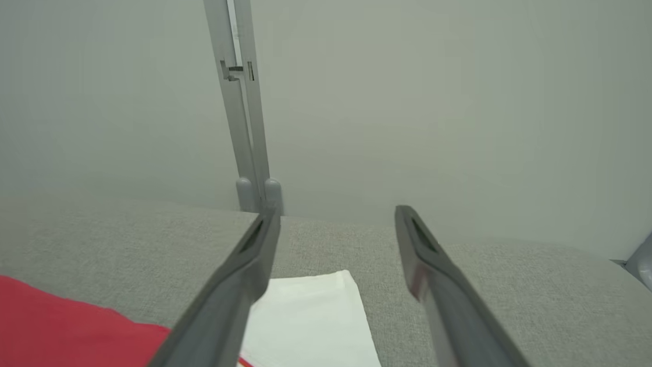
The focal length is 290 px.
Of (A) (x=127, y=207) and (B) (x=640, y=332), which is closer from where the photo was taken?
(B) (x=640, y=332)

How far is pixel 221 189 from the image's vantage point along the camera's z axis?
726 mm

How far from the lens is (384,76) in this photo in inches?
21.07

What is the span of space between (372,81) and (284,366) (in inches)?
18.96

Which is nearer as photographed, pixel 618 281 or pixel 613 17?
pixel 618 281

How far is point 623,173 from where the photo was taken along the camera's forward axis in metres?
0.57

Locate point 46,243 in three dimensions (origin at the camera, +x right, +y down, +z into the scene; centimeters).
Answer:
(-32.5, 7.0, 32.1)

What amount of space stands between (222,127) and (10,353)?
50.0cm

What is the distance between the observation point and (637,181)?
57.5 centimetres

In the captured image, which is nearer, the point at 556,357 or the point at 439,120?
the point at 556,357

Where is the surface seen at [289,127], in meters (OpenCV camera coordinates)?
(-0.077, -0.118, 0.617)

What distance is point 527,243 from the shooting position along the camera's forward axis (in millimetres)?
368

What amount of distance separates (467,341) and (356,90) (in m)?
0.54

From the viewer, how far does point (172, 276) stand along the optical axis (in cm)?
28.4

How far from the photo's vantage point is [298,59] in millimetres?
541

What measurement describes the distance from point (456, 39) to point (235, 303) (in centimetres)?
55.7

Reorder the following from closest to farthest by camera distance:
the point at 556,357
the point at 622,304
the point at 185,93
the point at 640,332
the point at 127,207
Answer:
the point at 556,357 < the point at 640,332 < the point at 622,304 < the point at 127,207 < the point at 185,93

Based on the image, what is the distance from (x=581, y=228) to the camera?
651 mm

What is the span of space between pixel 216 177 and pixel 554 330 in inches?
26.64

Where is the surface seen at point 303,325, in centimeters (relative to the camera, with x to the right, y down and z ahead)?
(-1.8, 12.0, 23.9)

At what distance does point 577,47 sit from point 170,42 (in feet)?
2.39

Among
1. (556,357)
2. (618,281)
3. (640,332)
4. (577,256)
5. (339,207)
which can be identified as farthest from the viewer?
(339,207)

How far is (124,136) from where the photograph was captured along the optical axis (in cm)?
67.8
